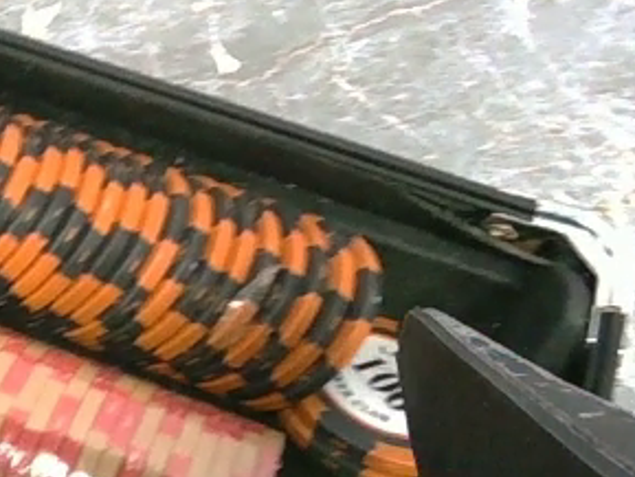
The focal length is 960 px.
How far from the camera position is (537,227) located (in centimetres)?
18.2

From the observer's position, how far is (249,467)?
14.8cm

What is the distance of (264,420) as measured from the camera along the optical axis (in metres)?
0.172

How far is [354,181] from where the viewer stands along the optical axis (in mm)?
181

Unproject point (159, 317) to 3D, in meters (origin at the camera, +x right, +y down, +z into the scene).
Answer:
(-0.027, 0.013, 0.159)

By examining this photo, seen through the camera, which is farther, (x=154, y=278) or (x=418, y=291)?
(x=418, y=291)

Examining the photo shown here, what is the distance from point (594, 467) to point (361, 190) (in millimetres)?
94

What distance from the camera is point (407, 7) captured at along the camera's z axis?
0.818 feet

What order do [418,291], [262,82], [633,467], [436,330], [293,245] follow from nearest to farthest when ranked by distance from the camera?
1. [633,467]
2. [436,330]
3. [293,245]
4. [418,291]
5. [262,82]

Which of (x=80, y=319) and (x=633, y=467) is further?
(x=80, y=319)

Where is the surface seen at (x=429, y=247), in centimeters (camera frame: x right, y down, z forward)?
(2.0, 0.2, 18.5)

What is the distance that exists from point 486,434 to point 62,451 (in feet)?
0.207

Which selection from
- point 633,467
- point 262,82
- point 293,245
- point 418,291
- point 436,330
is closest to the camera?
point 633,467

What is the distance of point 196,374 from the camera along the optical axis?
0.537 ft

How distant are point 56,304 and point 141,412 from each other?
2.5 centimetres

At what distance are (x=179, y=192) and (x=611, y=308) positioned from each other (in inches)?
3.11

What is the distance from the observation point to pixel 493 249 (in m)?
0.184

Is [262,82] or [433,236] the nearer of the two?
[433,236]

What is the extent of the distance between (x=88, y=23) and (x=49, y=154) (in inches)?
3.09

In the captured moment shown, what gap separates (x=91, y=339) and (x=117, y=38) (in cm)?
9.7

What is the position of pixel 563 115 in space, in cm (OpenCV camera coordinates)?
(5.8, -3.0, 24.5)

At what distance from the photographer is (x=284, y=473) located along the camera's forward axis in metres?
0.181

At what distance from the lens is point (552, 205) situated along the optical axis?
0.769 feet
